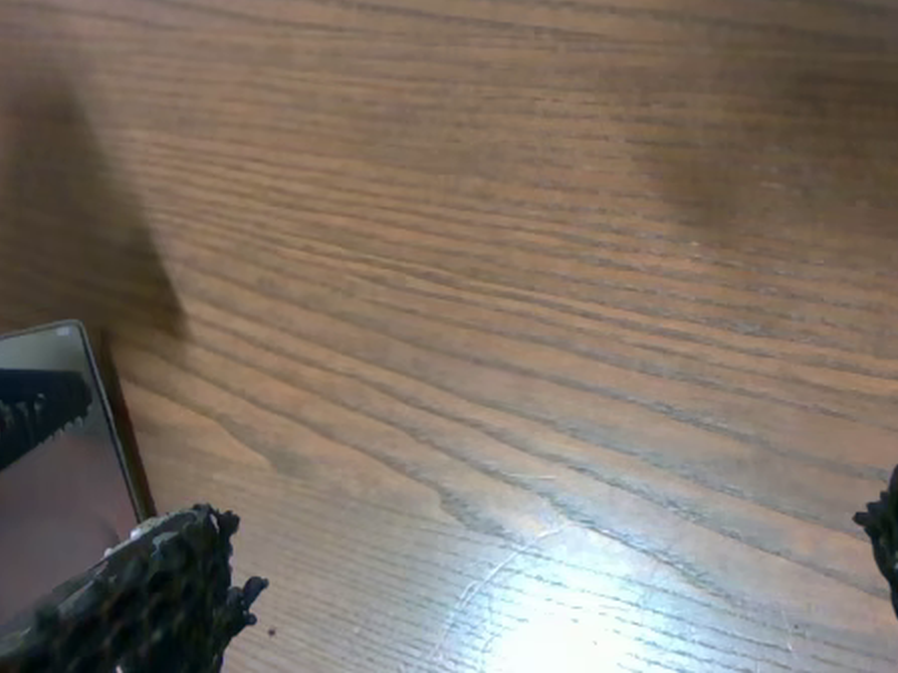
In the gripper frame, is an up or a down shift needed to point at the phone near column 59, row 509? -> Shift down.
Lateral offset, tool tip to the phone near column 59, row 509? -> That's 20.2 cm left.
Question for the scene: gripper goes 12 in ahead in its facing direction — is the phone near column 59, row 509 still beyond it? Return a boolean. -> False
